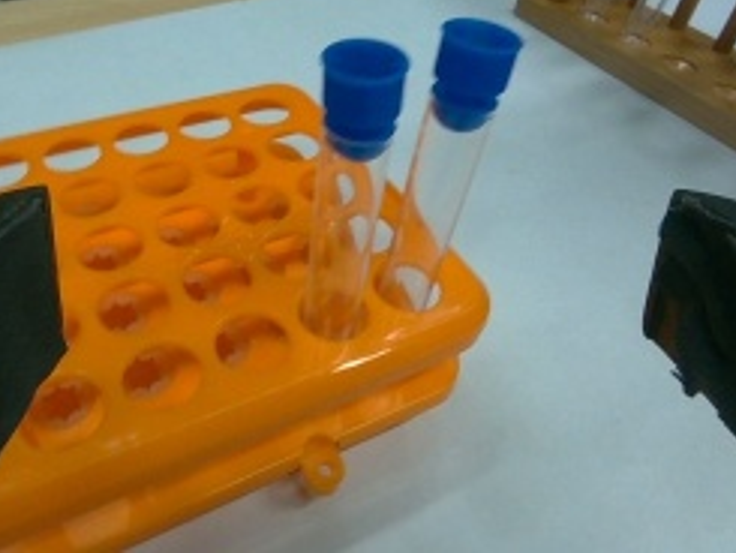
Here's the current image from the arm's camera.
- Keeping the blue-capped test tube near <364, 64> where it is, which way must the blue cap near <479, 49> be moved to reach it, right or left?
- Left.
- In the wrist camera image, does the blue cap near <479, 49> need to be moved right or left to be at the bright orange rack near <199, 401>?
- Left.
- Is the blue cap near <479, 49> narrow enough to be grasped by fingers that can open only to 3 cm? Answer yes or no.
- Yes.
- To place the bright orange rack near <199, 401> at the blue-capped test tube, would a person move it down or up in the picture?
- Up.
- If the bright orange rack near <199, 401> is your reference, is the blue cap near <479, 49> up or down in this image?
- Up.
